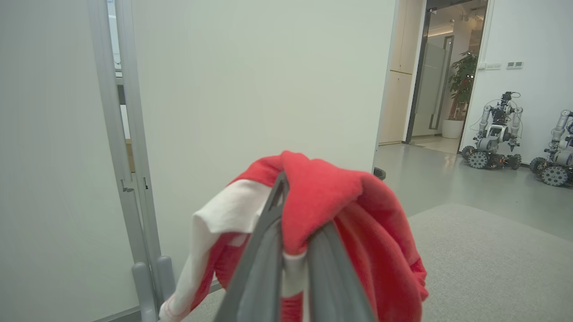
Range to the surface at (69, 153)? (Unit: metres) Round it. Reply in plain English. 0.51 m, roughly.
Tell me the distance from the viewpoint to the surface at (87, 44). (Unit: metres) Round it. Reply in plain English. That's 0.48 m.
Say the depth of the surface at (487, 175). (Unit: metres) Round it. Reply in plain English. Maybe 2.49 m.
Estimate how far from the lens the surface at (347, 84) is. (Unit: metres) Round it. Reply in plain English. I'd estimate 0.92 m.
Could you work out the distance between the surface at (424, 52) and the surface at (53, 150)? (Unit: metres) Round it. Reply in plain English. Somewhere around 4.74 m.
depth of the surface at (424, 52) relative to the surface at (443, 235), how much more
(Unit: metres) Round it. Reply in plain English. Estimated 3.13 m.
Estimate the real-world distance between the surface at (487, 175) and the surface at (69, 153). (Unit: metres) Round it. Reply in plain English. ~3.49 m
